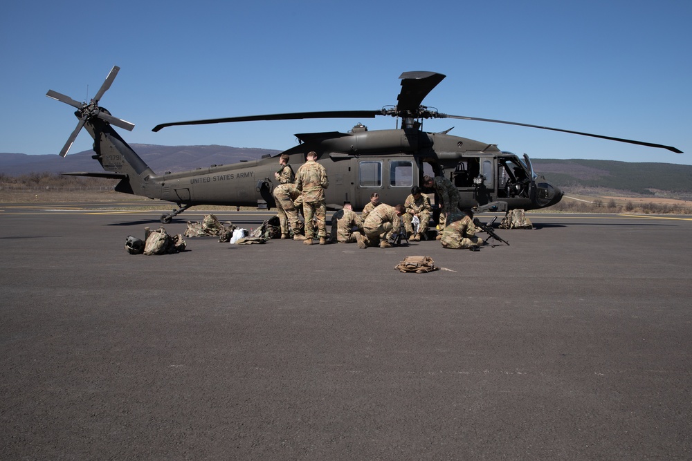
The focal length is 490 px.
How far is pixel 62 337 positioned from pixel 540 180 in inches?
572

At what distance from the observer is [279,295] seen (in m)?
6.09

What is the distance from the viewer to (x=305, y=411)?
119 inches

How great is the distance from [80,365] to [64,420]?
925 millimetres

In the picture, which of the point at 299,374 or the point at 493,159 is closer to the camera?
the point at 299,374

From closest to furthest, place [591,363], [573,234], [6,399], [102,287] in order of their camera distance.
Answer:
[6,399] → [591,363] → [102,287] → [573,234]

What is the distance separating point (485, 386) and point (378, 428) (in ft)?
3.16

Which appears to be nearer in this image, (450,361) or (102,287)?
(450,361)

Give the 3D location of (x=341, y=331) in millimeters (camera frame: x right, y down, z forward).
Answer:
(-42, 944, 4617)

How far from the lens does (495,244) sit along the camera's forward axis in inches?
452

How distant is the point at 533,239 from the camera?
12516mm

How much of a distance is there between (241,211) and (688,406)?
2439cm

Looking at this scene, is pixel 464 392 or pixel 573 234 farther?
pixel 573 234

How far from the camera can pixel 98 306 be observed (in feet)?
18.1

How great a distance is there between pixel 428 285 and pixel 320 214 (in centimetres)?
541

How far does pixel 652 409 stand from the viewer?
3.07 metres

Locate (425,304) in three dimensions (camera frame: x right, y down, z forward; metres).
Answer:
(0.90, 0.84, 5.62)

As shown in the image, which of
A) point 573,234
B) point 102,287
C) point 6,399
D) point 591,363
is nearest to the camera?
point 6,399

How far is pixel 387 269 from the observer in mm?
7922

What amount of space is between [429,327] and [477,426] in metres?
1.90

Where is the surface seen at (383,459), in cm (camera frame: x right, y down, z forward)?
(19, 117, 253)

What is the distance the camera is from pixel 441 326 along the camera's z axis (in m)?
4.77

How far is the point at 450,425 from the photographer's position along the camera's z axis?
2.87 meters
